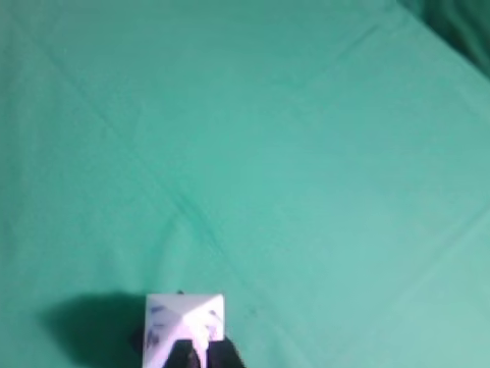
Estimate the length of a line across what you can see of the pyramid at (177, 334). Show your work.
True span: about 6.1 cm
Opposite edges: (144, 334), (224, 334)
Apparent span = 224 - 144 = 80 px
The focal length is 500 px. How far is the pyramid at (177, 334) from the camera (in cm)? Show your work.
Distance from the camera = focal length * true span / apparent span = 500 * 6.1 / 80 = 38.1 cm
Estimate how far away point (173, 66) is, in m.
0.558
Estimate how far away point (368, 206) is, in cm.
50.1
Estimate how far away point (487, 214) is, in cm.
50.2
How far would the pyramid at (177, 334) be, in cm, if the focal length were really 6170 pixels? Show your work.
Distance from the camera = focal length * true span / apparent span = 6170 * 6.1 / 80 = 470.5 cm
